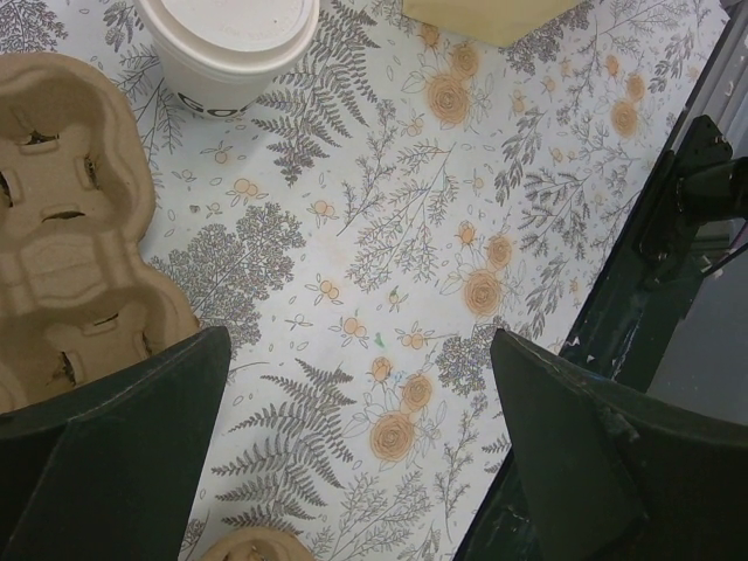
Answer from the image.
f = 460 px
Prompt: So if I just push forward from here, do I pass within 30 millimetres of the white lid?
Response: No.

Prompt: to reach the cup do the jaws go right?
Response: No.

Prompt: How much more must the gripper move forward for its fingers to be level with the cup?
Response: Approximately 137 millimetres.

Prompt: Along the direction of approach, how far does the white lid lie ahead of the tips?
Response: Looks like 150 millimetres.

